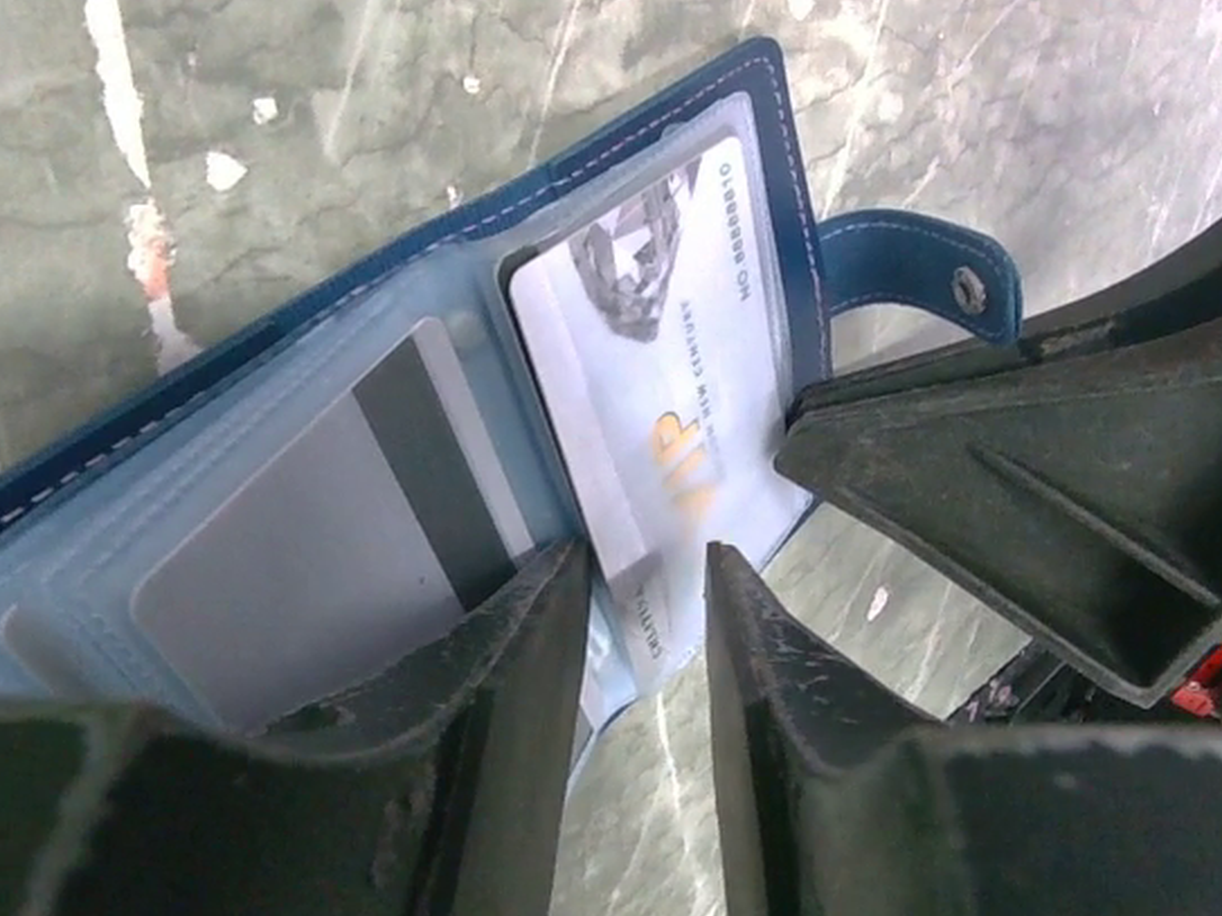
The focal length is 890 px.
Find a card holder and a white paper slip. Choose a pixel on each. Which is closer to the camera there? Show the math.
Card holder: pixel (221, 554), depth ≈ 10.0 cm
White paper slip: pixel (642, 316), depth ≈ 13.9 cm
Depths: 10.0 < 13.9
Closer to the camera: card holder
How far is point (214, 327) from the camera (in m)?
0.104
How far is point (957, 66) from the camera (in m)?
0.210
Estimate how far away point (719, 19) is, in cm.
15.0
